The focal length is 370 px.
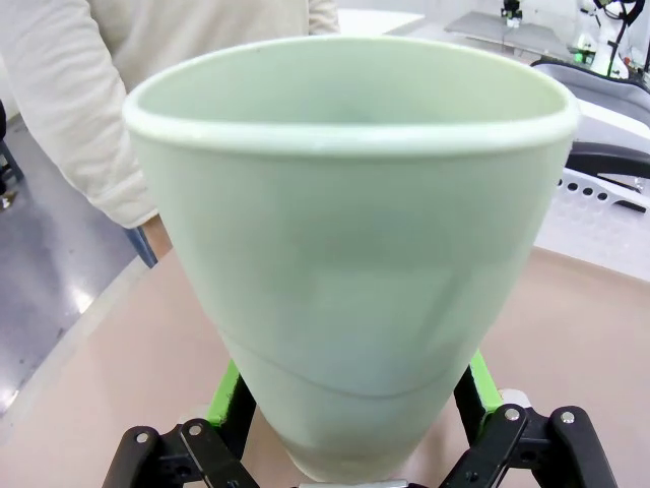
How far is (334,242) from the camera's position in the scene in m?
0.06

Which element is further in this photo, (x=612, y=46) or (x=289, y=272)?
(x=612, y=46)

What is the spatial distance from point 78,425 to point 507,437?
0.22m

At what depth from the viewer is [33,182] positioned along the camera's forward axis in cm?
242.1

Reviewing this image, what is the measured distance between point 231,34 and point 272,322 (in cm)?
38.5

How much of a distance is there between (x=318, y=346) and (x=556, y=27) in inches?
137.51

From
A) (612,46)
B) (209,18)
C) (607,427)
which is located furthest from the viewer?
(612,46)

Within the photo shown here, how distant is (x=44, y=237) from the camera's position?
1841 millimetres

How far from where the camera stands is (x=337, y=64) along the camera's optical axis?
101 millimetres

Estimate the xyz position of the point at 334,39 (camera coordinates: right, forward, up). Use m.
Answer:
(0.003, 0.097, 0.063)

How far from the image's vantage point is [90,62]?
245mm

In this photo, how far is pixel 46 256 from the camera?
1.71 metres

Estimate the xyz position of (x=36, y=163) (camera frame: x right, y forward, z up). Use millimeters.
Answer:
(-2789, 2698, 834)

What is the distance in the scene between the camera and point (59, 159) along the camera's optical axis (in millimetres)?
267

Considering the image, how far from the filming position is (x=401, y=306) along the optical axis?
6.5 centimetres

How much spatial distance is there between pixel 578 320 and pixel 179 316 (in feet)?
0.87

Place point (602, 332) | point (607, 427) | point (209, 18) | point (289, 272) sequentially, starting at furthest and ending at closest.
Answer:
point (209, 18), point (602, 332), point (607, 427), point (289, 272)

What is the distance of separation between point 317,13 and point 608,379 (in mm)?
587

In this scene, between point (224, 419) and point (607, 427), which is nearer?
point (224, 419)

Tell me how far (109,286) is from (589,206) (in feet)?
5.89

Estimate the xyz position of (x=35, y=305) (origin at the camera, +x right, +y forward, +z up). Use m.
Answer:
(-1.489, 1.456, -0.285)

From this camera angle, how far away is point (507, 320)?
0.21m

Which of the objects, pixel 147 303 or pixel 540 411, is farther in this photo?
pixel 147 303
